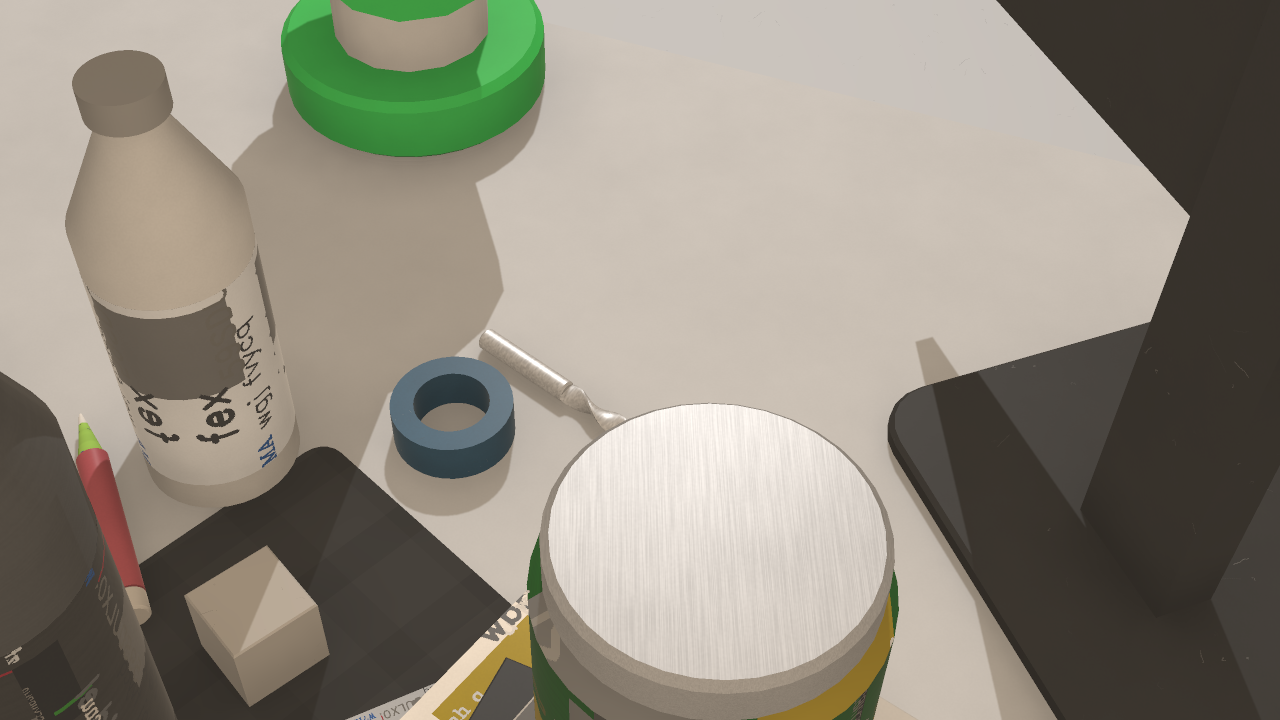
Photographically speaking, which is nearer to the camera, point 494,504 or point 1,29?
point 494,504

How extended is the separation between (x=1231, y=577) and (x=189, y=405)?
408 mm

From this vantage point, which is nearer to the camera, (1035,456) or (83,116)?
(83,116)

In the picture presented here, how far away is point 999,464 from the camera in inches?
25.49

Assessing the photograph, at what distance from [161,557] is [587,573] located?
13.34 inches

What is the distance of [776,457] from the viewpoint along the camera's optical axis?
356mm

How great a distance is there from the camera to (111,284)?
1.786ft

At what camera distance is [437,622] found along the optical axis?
60.1cm

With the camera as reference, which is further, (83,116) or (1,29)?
(1,29)

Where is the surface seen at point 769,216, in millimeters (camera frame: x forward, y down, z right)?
(762, -70, 63)

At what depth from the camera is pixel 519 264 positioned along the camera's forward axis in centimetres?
73.7

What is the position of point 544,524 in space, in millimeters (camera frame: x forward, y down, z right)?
(343, 36, -21)

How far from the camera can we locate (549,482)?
65.0 cm

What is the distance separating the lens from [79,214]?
53.9 centimetres

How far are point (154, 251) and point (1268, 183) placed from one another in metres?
0.36

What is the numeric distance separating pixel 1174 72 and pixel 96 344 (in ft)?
1.53

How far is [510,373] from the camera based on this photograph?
27.17 inches
